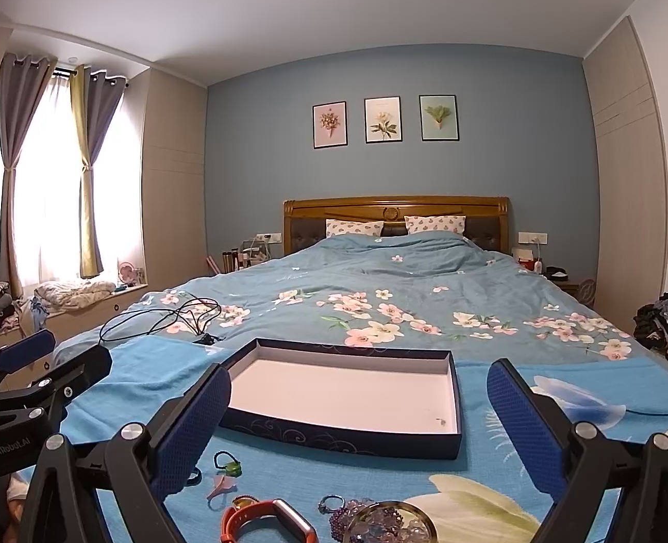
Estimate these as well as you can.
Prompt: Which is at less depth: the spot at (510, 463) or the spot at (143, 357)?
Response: The spot at (510, 463)

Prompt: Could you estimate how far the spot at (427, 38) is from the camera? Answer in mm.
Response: 1994 mm

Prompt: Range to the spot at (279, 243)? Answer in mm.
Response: 2754 mm

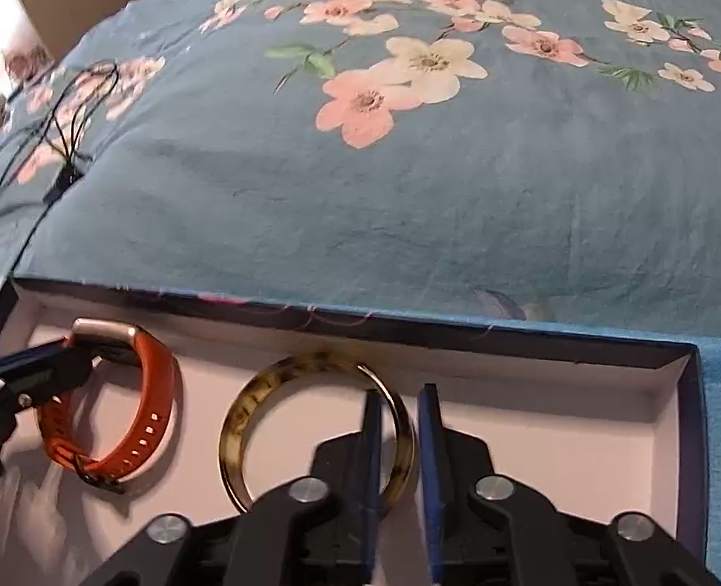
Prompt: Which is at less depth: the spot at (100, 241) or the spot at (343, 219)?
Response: The spot at (343, 219)

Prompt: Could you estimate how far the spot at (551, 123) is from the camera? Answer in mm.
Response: 284 mm

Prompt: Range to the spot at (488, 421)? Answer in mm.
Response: 128 mm

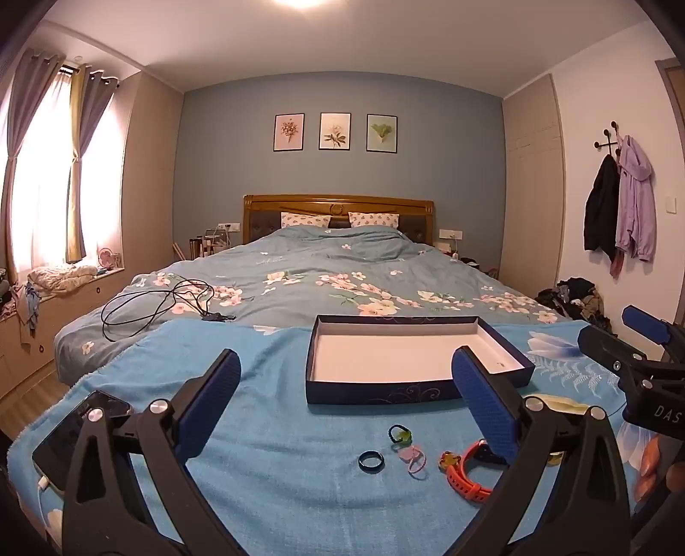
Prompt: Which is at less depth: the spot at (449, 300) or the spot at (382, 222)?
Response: The spot at (449, 300)

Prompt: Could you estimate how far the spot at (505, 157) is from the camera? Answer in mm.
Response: 2234 mm

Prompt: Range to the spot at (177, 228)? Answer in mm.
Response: 2458 mm

